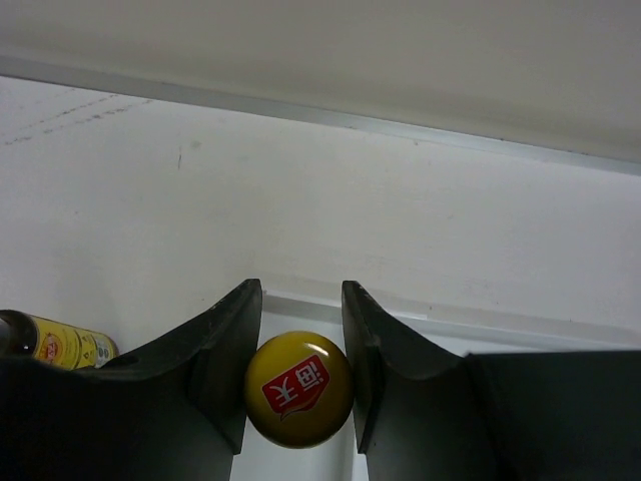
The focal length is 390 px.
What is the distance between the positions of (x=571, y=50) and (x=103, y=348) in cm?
42.5

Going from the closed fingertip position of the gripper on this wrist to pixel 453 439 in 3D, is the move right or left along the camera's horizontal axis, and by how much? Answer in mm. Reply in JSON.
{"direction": "right", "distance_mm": 19}

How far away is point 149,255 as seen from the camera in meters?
0.325

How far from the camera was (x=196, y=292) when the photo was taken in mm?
316

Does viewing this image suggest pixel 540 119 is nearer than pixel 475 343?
No

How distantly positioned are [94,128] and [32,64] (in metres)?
0.123

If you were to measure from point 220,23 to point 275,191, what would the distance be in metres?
0.155

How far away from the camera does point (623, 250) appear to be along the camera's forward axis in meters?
0.360

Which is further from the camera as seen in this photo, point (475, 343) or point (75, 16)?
point (75, 16)

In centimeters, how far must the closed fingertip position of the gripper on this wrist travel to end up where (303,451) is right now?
18.2

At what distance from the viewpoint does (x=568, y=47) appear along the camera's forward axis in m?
0.312

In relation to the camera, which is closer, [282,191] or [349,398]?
[349,398]

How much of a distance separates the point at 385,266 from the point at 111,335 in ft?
0.743

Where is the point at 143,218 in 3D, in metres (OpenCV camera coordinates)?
(-0.147, -0.024, 0.337)

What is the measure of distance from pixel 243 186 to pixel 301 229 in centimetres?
6.7

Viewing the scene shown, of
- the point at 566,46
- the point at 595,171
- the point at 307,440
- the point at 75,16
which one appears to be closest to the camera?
the point at 307,440

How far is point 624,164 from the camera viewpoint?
1.312 ft

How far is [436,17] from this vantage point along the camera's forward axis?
30.5cm

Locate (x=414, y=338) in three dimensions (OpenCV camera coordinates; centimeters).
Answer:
(2.3, 2.1, 8.9)

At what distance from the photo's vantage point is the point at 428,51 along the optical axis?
1.101 ft

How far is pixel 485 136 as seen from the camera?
0.405 meters

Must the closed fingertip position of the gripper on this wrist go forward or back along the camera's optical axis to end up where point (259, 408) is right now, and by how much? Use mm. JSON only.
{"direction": "back", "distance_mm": 39}

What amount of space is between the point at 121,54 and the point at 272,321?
312mm

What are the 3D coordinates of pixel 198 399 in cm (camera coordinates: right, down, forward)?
(-2.1, 2.9, 7.3)

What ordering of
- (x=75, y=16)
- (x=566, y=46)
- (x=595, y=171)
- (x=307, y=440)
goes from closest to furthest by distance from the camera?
1. (x=307, y=440)
2. (x=566, y=46)
3. (x=75, y=16)
4. (x=595, y=171)

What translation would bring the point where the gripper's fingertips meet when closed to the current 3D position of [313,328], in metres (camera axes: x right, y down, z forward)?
(0.005, 0.048, 0.160)

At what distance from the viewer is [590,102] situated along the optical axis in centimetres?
35.9
